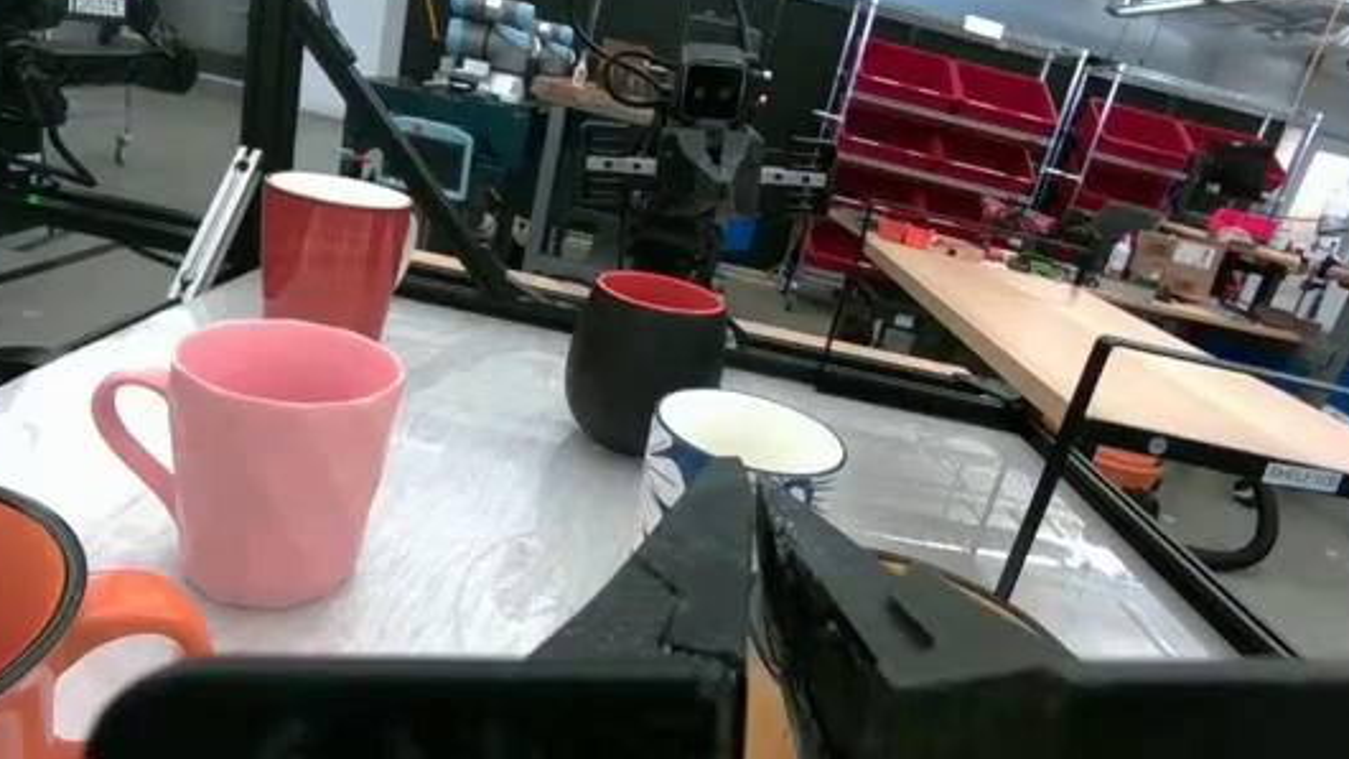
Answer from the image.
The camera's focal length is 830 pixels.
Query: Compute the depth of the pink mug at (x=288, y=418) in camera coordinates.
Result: Around 30.1 cm.
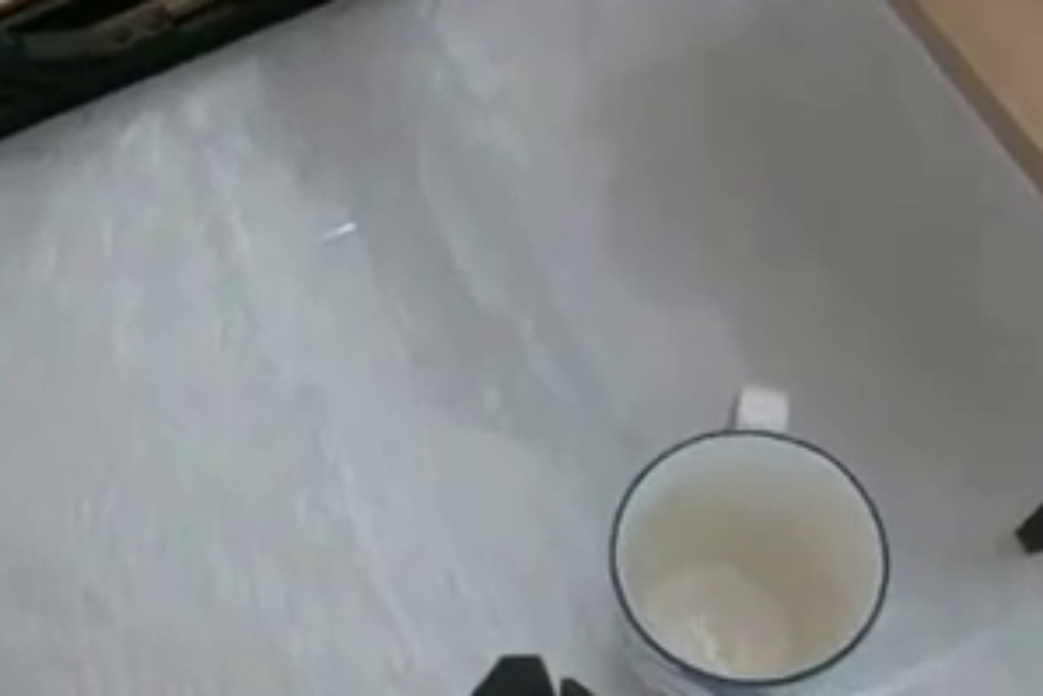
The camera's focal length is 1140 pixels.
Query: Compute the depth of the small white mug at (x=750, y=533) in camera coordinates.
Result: Around 35.8 cm.
